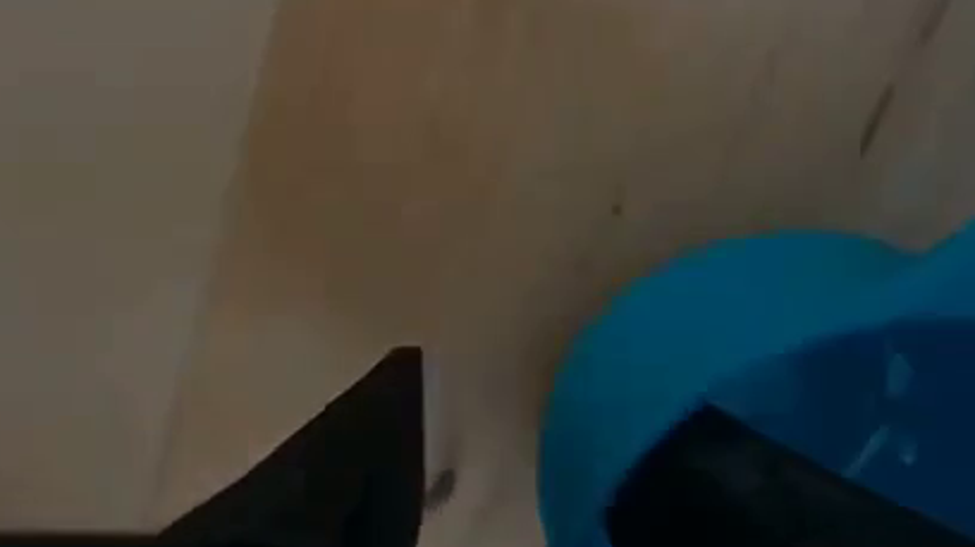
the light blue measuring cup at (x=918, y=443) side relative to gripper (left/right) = Right.
